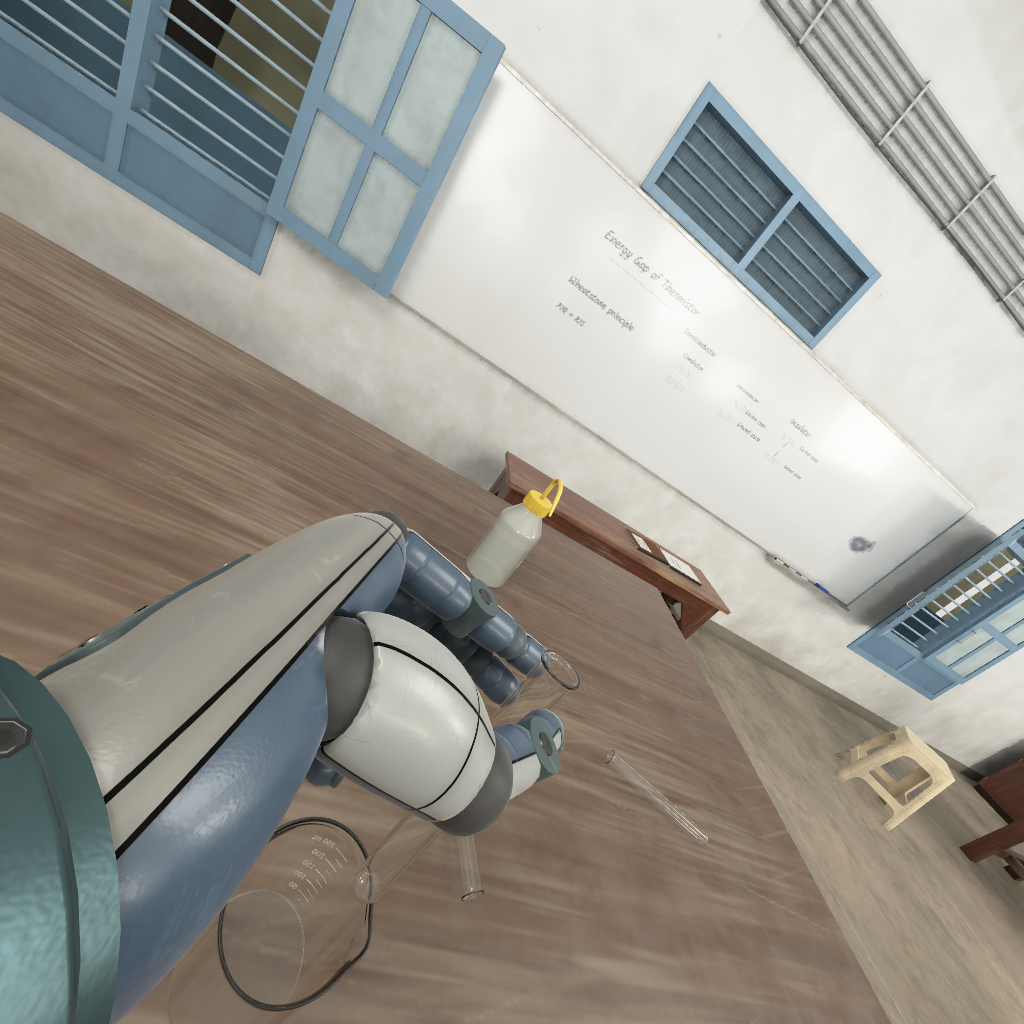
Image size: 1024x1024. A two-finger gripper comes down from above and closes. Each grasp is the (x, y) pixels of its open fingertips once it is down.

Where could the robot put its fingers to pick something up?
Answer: [[652, 820], [660, 788]]

